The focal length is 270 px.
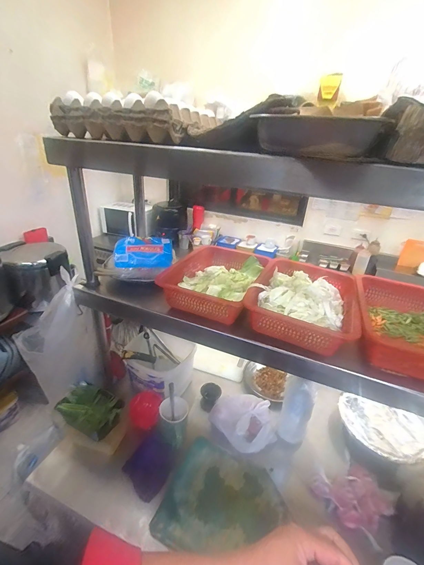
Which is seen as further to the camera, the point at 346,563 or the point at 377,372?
the point at 377,372

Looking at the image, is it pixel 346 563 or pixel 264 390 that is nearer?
pixel 346 563

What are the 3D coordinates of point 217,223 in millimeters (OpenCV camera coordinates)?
(52, -541, 2474)

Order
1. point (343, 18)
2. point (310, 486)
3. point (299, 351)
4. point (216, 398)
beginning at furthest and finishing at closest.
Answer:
point (343, 18) → point (216, 398) → point (310, 486) → point (299, 351)

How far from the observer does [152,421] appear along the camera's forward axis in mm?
854

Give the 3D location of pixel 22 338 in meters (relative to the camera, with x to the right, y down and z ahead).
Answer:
(-0.664, 0.196, 0.950)

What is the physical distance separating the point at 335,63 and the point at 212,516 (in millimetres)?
2665

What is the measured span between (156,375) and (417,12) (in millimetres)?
2604

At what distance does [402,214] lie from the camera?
73.48 inches

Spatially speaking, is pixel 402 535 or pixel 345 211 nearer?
pixel 402 535

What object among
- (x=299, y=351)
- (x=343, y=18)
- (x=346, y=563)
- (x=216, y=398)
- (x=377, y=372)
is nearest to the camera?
(x=346, y=563)

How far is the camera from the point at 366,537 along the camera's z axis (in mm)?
631

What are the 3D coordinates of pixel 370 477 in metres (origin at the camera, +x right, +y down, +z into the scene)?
(0.423, 0.521, 0.727)

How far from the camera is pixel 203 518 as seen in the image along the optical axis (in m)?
0.658

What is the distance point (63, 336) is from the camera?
79.4cm

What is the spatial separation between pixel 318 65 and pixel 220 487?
8.503 ft

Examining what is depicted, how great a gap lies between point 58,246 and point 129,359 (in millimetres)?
1256

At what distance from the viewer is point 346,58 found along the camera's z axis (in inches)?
75.53

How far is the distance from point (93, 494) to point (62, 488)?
3.24 inches

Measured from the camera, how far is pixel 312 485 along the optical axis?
0.725m

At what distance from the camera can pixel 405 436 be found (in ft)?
2.693

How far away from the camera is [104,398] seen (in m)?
0.831

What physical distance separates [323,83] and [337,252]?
1.112 meters
